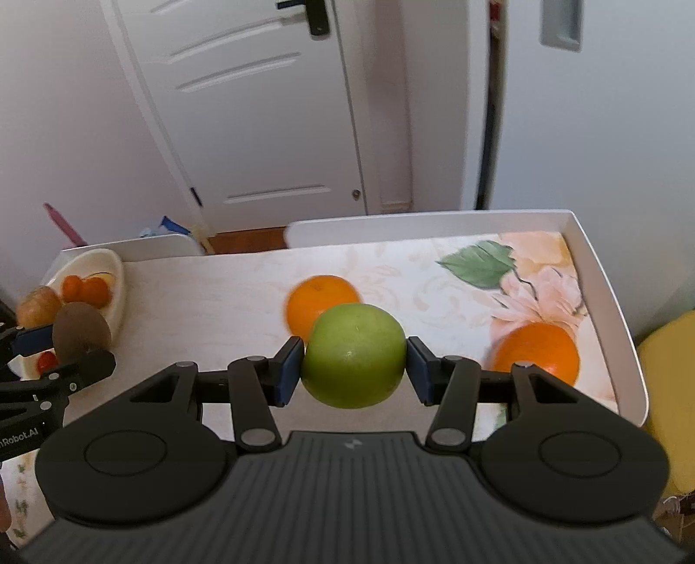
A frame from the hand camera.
Which lies at the greater depth: point (174,145) or point (355,73)? Point (174,145)
Straight-line distance, point (418,188) to point (355,73)? 441 millimeters
Report the depth value at point (218,290). 297 millimeters
How far from point (246,159) is point (313,330)? 1246 millimeters
Tell me the distance from the viewpoint to point (418,188). 1040 millimeters
Could you check which is nearer to the camera, point (313,330) or point (343,286)? Point (313,330)
what is distance between point (174,145) and point (218,290) 1175 millimeters
Please report the distance between the lens and point (246,159). 1216 millimeters
